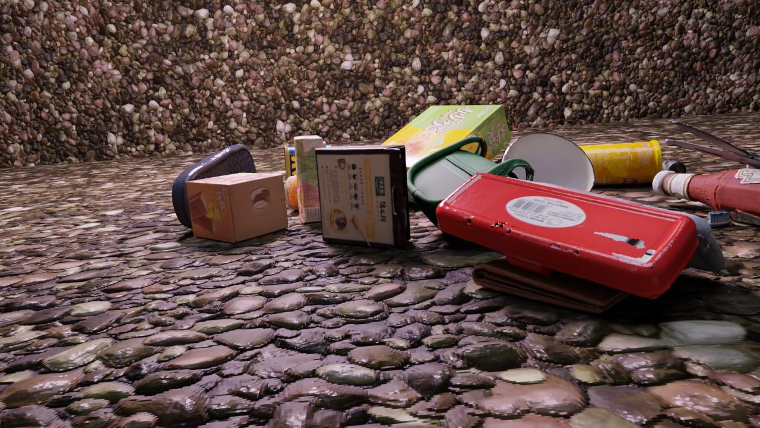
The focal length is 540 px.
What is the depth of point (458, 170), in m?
0.596
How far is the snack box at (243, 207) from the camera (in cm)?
74.1
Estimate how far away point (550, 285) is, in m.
0.442
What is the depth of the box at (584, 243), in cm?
45.7
